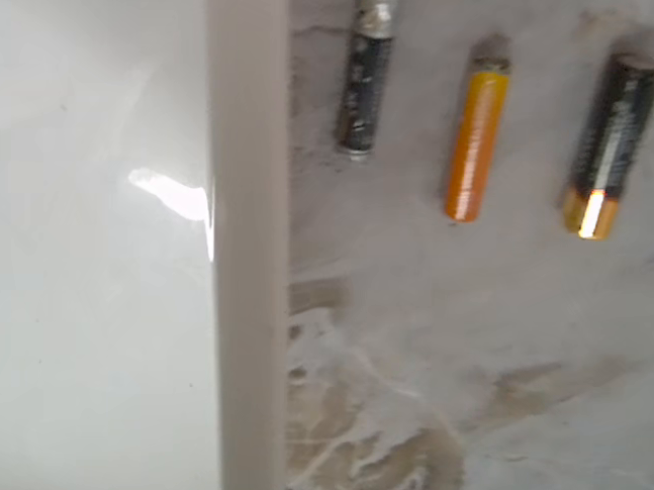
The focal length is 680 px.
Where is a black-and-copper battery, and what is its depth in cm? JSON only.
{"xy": [630, 83], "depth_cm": 17.9}
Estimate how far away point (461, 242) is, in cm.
20.7
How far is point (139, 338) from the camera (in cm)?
15.3
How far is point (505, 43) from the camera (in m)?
0.18
